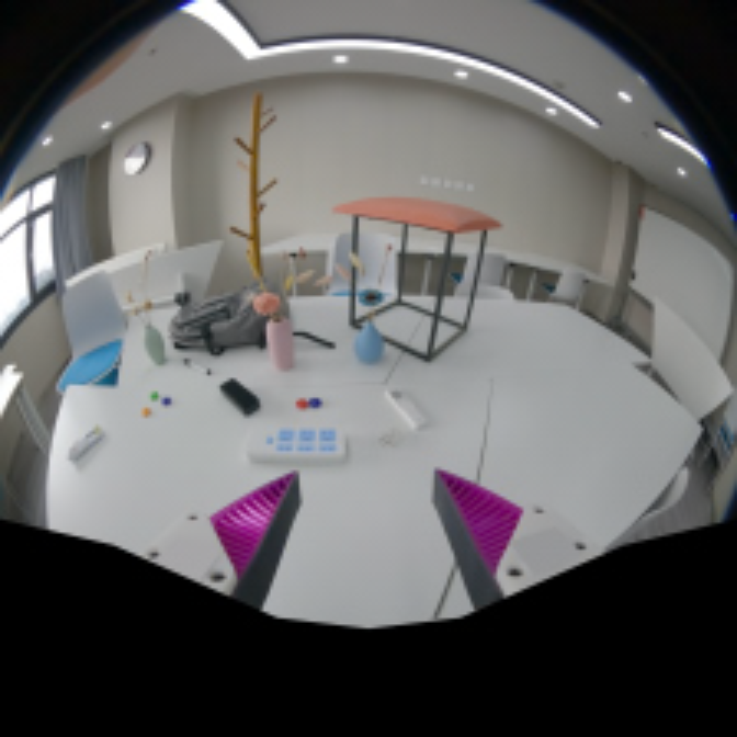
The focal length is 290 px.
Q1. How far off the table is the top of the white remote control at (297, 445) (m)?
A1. Its top is 0.030 m up.

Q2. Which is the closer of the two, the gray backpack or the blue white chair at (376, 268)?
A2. The gray backpack, by the look of it.

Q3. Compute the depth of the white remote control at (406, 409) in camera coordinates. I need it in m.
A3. It's roughly 0.712 m from the lens.

